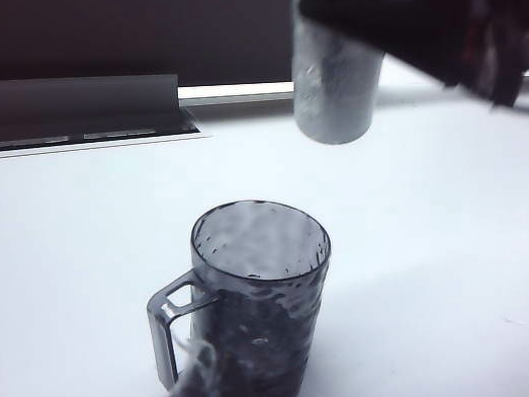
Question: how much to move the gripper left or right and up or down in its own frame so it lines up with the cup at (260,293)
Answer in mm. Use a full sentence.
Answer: In the gripper's own frame, pointing the fingers straight at the cup at (260,293) calls for a shift of 8 millimeters to the right and 73 millimeters down.

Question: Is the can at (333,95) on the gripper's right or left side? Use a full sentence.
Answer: Aligning the TCP with the can at (333,95) requires a shift to the right.

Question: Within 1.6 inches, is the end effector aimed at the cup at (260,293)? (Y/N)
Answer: N

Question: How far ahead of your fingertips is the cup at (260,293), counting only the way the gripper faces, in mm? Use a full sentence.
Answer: Only counting the approach direction, the cup at (260,293) is forward of the fingertip plane by 101 millimeters.

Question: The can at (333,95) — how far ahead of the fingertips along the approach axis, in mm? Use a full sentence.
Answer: For the fingertips to be even with the can at (333,95), the arm must advance 205 millimeters.

